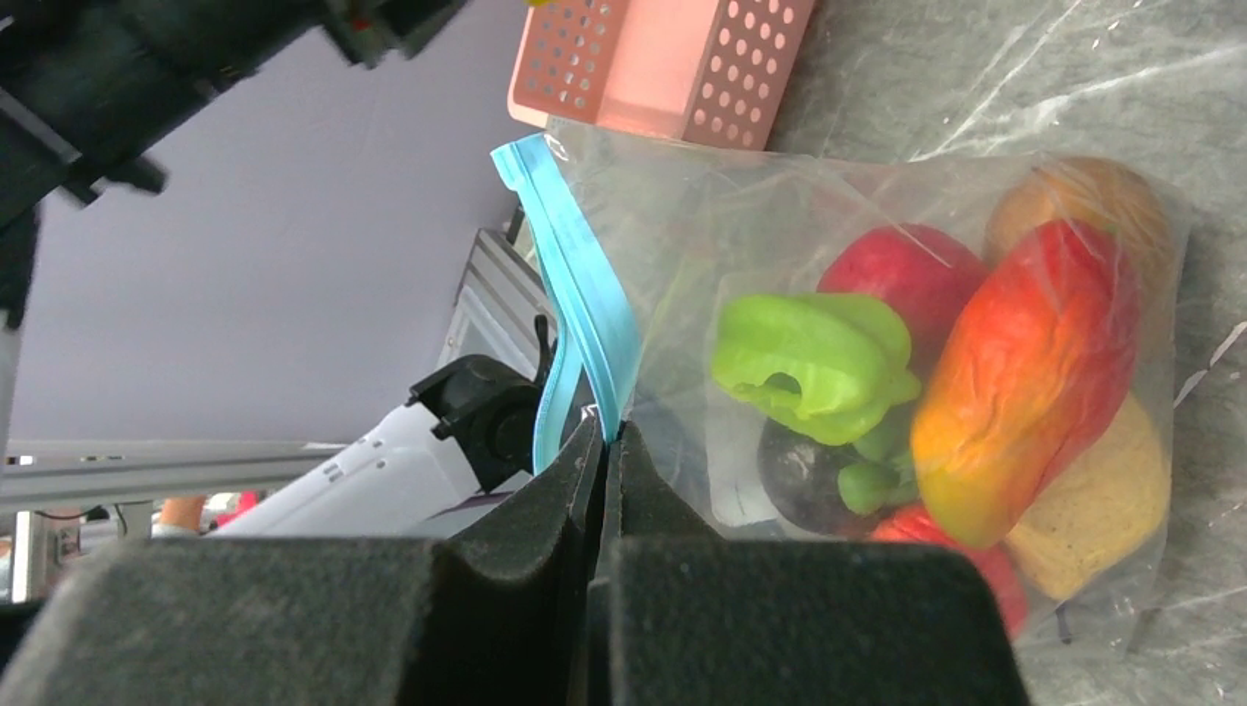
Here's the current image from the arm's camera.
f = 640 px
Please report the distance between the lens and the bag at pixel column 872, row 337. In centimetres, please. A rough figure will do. The bag at pixel column 872, row 337 sits about 22 centimetres away.
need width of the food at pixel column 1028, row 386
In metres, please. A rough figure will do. Probably around 0.06 metres.
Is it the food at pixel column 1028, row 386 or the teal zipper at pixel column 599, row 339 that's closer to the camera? Going with the teal zipper.
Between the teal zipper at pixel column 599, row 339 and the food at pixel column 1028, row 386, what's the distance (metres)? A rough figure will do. Around 0.15 metres, point to point.
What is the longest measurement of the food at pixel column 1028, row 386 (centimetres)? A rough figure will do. I'd put the food at pixel column 1028, row 386 at 12 centimetres.
